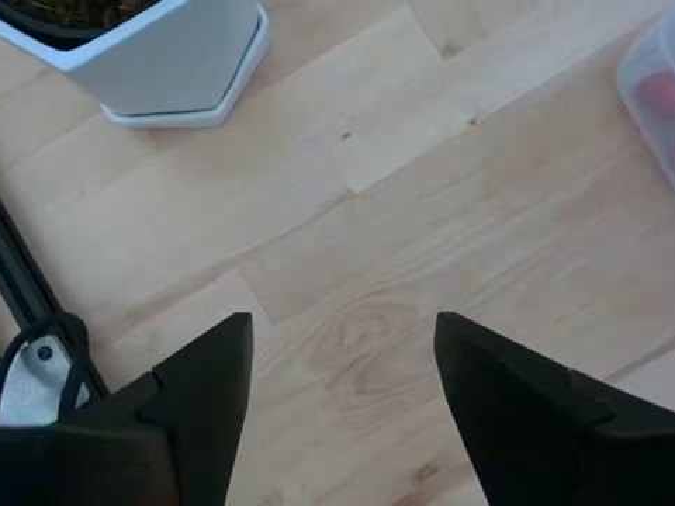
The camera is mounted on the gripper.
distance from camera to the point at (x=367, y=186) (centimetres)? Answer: From where the picture was taken, the point at (x=367, y=186) is about 30.7 centimetres away.
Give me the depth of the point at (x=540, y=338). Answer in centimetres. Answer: Along the camera's viewing axis, the point at (x=540, y=338) is 30.7 centimetres out.
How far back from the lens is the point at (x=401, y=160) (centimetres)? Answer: The estimated depth of the point at (x=401, y=160) from the camera is 30.8 centimetres.
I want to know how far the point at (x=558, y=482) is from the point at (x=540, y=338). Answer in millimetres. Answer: The Euclidean distance from the point at (x=558, y=482) to the point at (x=540, y=338) measures 263 millimetres.
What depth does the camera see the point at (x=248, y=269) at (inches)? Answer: Seen from the camera, the point at (x=248, y=269) lies at a depth of 11.9 inches.
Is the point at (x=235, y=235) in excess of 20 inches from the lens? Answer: Nope.
